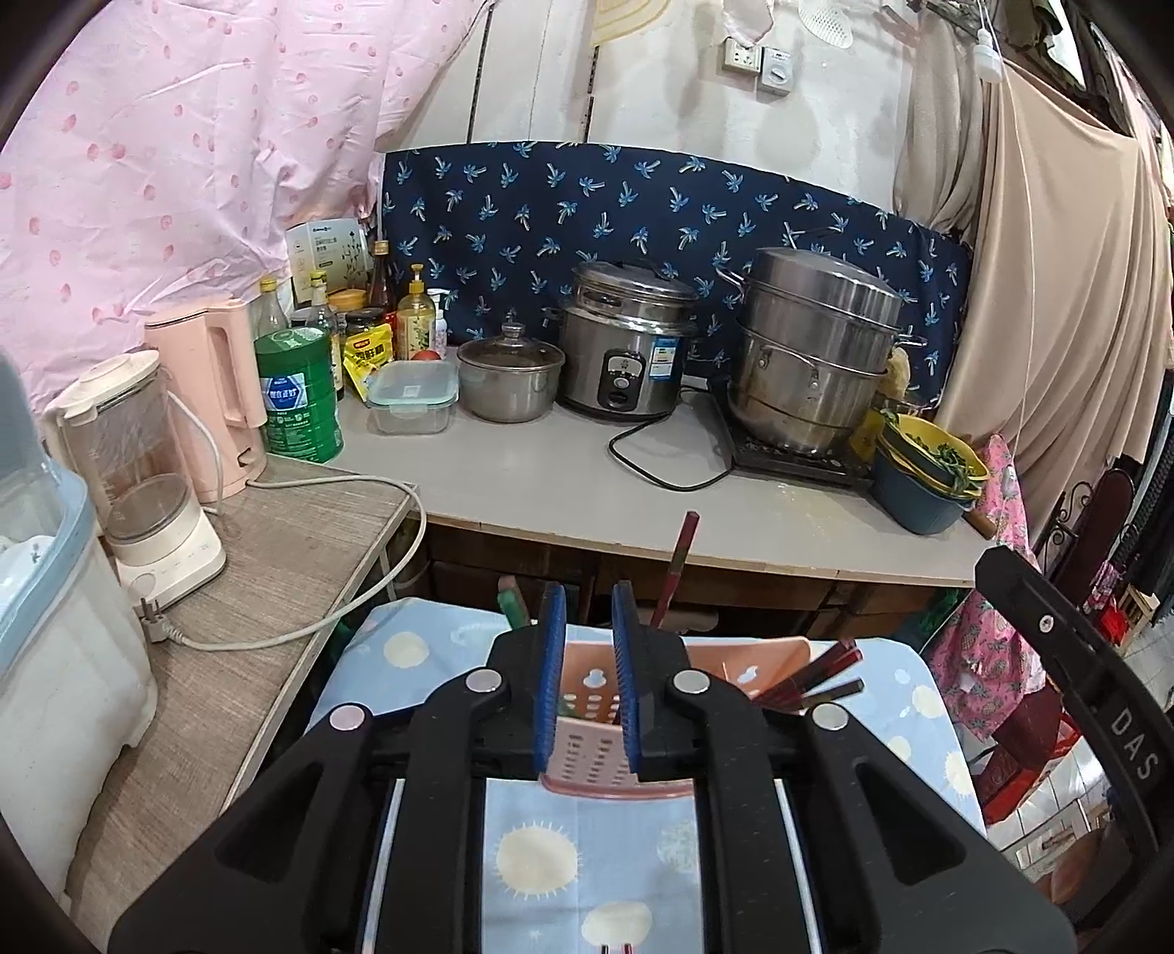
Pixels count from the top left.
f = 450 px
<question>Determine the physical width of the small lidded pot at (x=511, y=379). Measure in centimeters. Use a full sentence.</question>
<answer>Side to side, the width of the small lidded pot at (x=511, y=379) is about 19.0 centimeters.</answer>
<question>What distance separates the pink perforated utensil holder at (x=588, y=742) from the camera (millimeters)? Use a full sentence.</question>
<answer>The distance from the camera to the pink perforated utensil holder at (x=588, y=742) is 248 millimeters.</answer>
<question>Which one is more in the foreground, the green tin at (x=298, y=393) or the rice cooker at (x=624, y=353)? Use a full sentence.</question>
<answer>Between the rice cooker at (x=624, y=353) and the green tin at (x=298, y=393), the nearer to the camera turns out to be the green tin.</answer>
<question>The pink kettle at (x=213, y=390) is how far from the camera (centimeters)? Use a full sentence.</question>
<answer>From the lens, the pink kettle at (x=213, y=390) is about 38.4 centimeters away.</answer>
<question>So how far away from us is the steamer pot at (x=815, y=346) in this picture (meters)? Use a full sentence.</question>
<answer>From where the picture was taken, the steamer pot at (x=815, y=346) is about 0.606 meters away.</answer>
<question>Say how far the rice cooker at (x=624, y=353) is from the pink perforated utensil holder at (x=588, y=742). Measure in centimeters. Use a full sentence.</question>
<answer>Measured point to point, the rice cooker at (x=624, y=353) and the pink perforated utensil holder at (x=588, y=742) are 61.2 centimeters apart.</answer>
